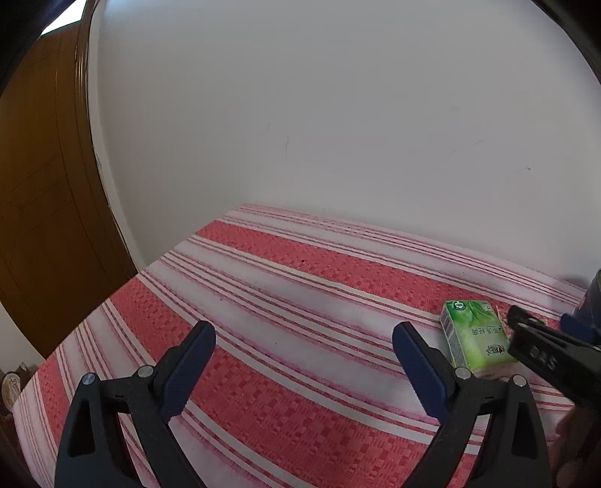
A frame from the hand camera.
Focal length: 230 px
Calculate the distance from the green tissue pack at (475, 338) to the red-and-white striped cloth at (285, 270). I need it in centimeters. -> 21.7 cm
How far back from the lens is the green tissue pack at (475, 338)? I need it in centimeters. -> 14.3 cm
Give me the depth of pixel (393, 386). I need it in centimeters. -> 15.0 cm
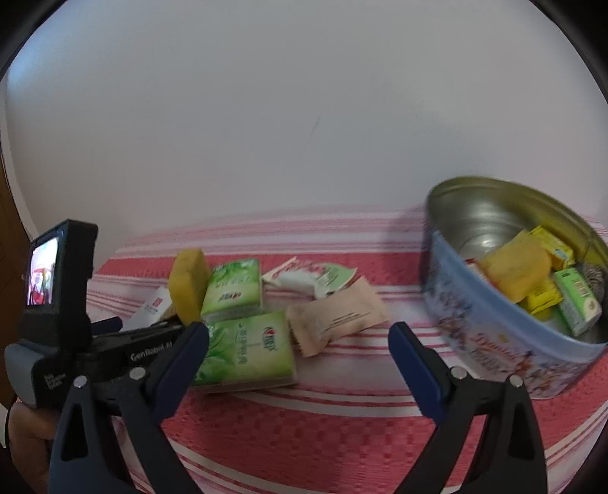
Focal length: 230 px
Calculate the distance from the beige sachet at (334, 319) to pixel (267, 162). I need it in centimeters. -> 25.5 cm
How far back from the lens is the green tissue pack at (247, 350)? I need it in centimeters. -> 14.6 cm
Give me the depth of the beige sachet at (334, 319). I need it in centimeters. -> 16.3 cm
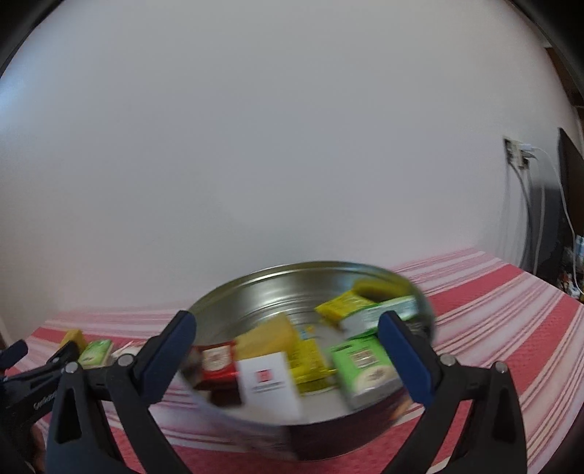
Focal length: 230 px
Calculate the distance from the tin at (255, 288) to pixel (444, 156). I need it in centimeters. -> 46.2 cm
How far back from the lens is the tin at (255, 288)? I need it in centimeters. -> 33.0 cm
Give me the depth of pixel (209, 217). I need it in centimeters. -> 36.8 cm
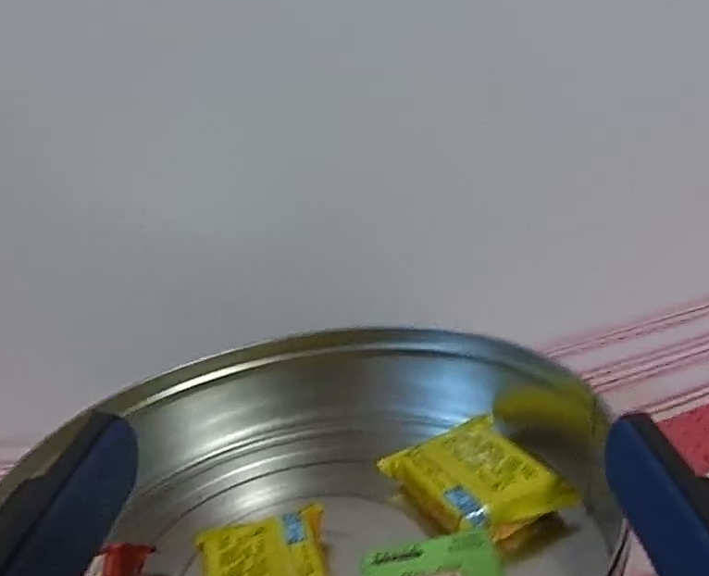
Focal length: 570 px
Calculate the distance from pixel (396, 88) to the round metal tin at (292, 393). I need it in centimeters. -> 18.9 cm
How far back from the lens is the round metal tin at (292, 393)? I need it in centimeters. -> 31.3 cm
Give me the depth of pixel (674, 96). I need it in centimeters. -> 33.4 cm
